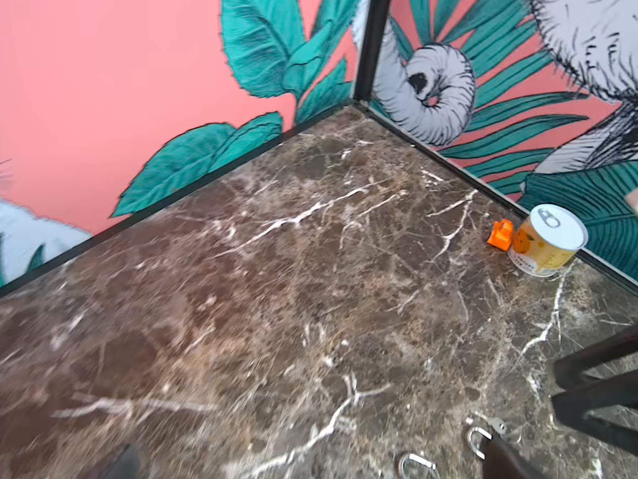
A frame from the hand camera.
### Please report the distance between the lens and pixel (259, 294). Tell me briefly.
Seen from the camera, pixel (259, 294) lies at a depth of 46.3 centimetres.

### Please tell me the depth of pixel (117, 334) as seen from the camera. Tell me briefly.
Relative to the camera, pixel (117, 334) sits at a depth of 41.2 centimetres.

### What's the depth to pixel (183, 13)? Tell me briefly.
The distance between the lens and pixel (183, 13) is 45.4 centimetres.

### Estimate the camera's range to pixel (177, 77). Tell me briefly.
The distance between the lens and pixel (177, 77) is 49.2 centimetres.

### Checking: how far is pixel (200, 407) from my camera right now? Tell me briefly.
The camera is separated from pixel (200, 407) by 37.3 centimetres.

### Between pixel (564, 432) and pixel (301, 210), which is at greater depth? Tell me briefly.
Comparing pixel (301, 210) and pixel (564, 432), the more distant object is pixel (301, 210).

